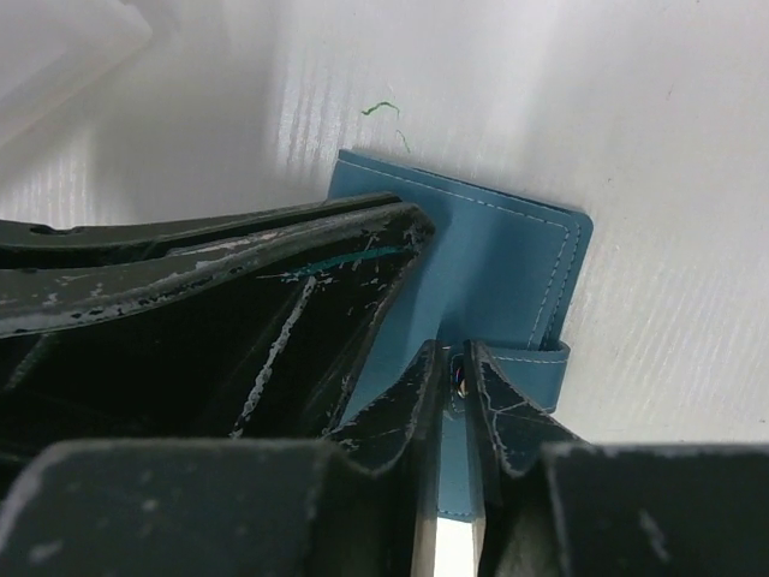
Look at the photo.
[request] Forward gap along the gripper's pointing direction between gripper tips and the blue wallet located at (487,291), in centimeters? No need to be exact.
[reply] around 2 centimeters
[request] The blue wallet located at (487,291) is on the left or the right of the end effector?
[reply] right
